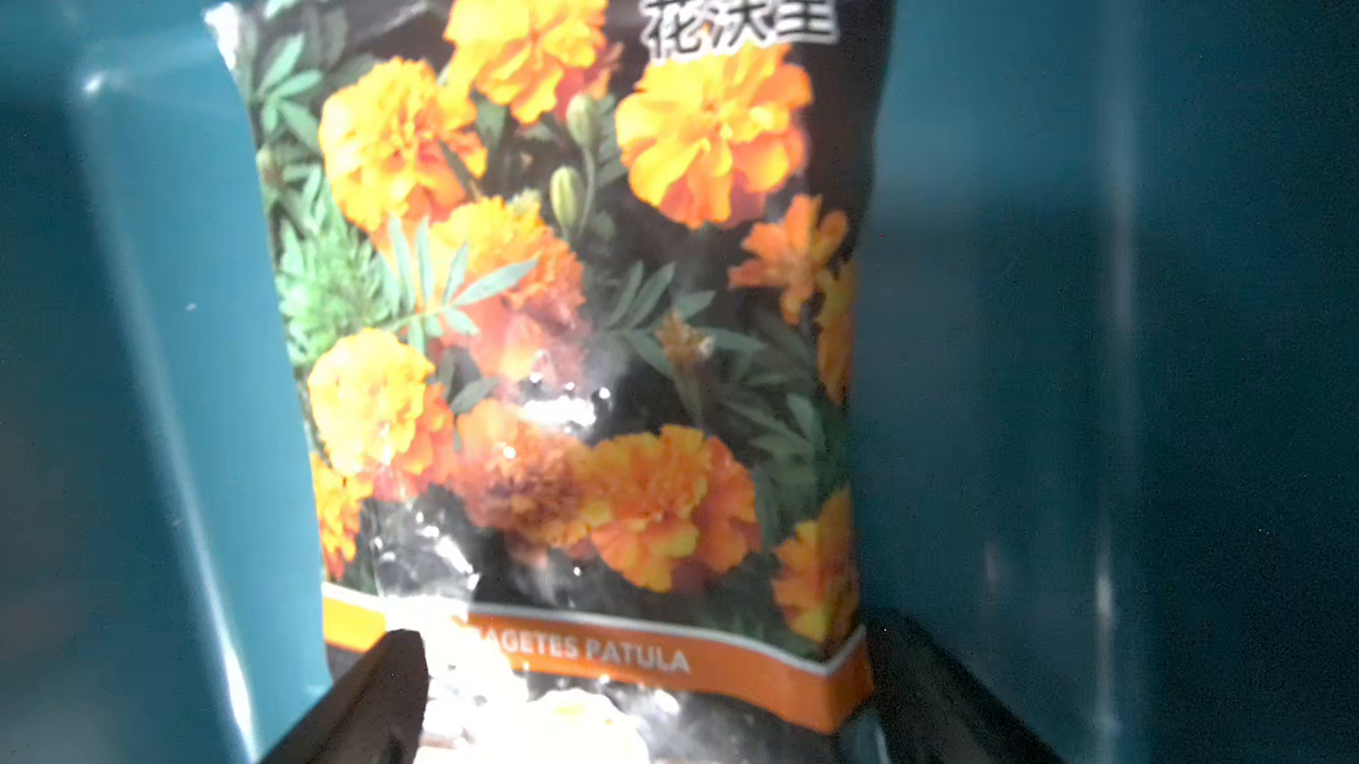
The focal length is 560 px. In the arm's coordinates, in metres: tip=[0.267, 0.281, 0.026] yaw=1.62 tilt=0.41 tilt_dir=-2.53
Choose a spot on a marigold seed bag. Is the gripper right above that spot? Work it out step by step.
Marigold seed bag: at (579, 292)
Going straight down, the gripper lands at: (634, 642)
Offset right in the picture ≈ -0.007 m
Offset up in the picture ≈ 0.055 m
Picture right, in the arm's axes = (cos(yaw), sin(yaw)) = (cos(1.62), sin(1.62)) = (-0.049, 0.999)
Picture up, in the arm's axes = (-sin(yaw), cos(yaw)) = (-0.999, -0.049)
Move = offset right · picture right + offset up · picture up = -0.007 · (-0.049, 0.999) + 0.055 · (-0.999, -0.049) = (-0.055, -0.010) m
Goal = tip + move = (0.267, 0.281) + (-0.055, -0.010) = (0.212, 0.271) m
Length of the move = √((-0.055)² + (-0.010)²) = 0.056 m
Lined up (within 0.02 m)? 0.056 ≥ 0.02, so no
